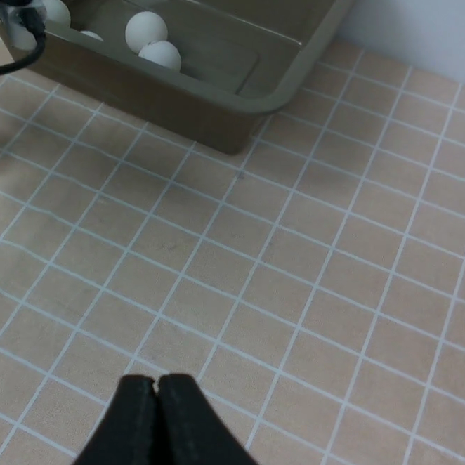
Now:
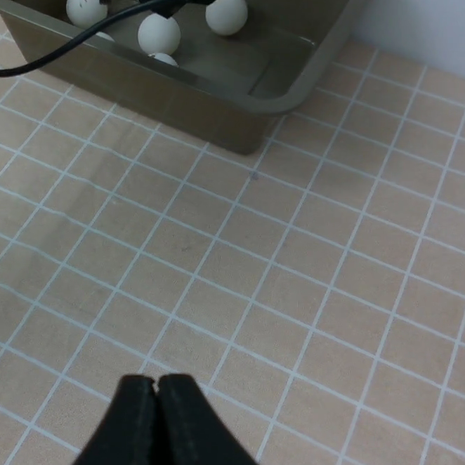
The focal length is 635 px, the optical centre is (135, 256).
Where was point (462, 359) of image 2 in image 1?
[445, 357]
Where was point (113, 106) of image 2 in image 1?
[100, 105]
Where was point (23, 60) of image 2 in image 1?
[10, 58]
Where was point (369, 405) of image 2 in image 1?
[353, 403]
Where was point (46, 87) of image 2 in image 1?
[33, 86]
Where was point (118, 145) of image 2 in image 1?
[105, 143]
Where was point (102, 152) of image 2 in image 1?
[89, 151]
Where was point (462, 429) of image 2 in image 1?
[445, 426]
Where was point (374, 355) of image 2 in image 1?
[359, 353]
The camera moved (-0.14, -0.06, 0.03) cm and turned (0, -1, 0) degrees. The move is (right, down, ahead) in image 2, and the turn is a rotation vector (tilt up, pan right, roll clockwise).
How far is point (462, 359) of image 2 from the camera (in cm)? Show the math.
Same point in image 1: (445, 357)
Lens distortion: small
Without the rotation = (445, 357) rotated by (0, 1, 0) degrees = (459, 358)
Disparity in x = 459 - 462 = -3 px, too small to triangulate
Depth by eye ≈ 46.1 cm
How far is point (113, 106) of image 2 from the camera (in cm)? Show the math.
Same point in image 1: (100, 105)
Lens distortion: small
Without the rotation = (100, 105) rotated by (0, 1, 0) degrees = (111, 105)
Disparity in x = 111 - 113 = -2 px, too small to triangulate
Depth by eye ≈ 59.1 cm
